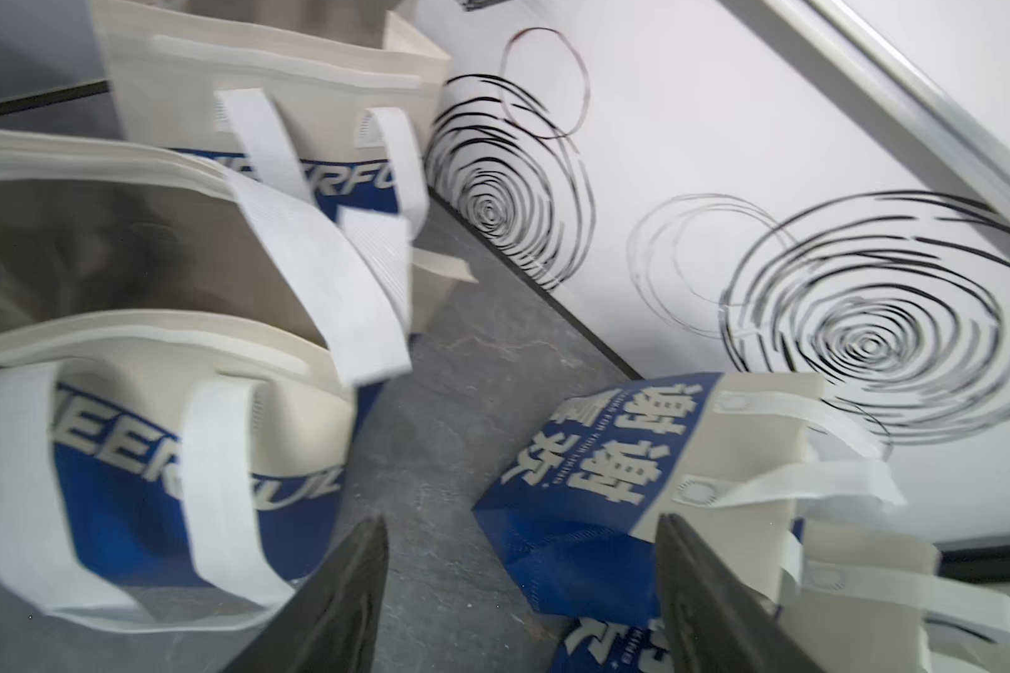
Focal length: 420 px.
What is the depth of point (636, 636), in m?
0.329
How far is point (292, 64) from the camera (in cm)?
25.7
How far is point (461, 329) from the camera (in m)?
0.528
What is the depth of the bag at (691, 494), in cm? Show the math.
Actual size: about 31.6 cm
Opposite edges: (483, 531), (882, 462)
Size in pixels = sqrt((882 - 483)^2 + (531 - 462)^2) = 405 px
Depth = focal length * actual size / size in pixels = 420 * 31.6 / 405 = 32.8 cm
